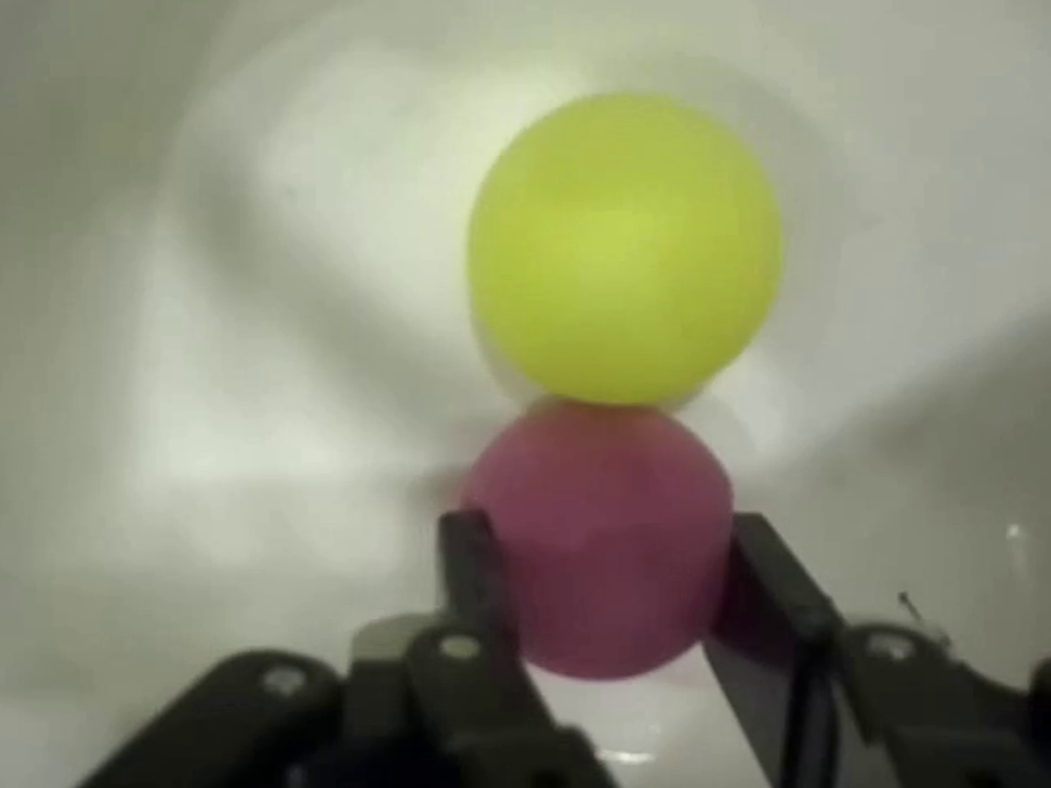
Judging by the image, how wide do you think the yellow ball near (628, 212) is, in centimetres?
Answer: 3.7 cm
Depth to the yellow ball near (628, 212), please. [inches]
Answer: 5.4 in
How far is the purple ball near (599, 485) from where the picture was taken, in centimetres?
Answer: 15.8 cm
